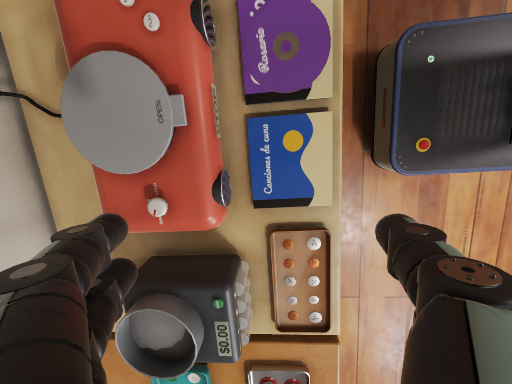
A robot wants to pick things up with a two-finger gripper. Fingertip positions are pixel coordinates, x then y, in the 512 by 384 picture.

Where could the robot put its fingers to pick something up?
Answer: [[151, 190], [171, 218]]

